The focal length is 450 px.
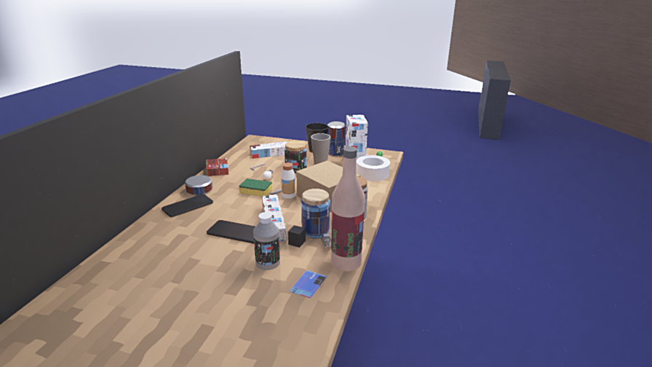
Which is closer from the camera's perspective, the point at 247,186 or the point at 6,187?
the point at 6,187

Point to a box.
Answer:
(217,167)

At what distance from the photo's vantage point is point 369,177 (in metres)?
1.529

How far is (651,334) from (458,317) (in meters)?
0.782

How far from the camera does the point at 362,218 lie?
103.5 cm

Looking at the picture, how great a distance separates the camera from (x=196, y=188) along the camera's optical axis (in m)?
1.412

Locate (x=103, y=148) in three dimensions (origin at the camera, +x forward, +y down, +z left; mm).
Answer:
(1149, -90, 570)

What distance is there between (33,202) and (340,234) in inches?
26.60

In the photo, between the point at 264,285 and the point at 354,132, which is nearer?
the point at 264,285

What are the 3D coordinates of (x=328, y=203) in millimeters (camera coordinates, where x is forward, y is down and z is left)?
(1182, 53, -7)

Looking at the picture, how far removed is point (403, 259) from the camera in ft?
7.596

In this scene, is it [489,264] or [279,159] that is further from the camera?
[489,264]

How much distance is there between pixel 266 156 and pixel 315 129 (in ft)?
0.744

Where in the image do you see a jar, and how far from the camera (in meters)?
(296, 154), 1.547 meters

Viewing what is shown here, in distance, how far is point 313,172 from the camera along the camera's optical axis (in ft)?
4.542

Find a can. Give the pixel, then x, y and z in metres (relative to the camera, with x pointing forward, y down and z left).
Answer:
[199,185], at (1.412, 0.006, 0.400)

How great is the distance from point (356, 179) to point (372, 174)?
1.728 feet

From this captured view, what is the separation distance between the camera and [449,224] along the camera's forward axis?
2.634 m

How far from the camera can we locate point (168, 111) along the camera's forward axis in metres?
1.394

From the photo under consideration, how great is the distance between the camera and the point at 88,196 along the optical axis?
1120 millimetres
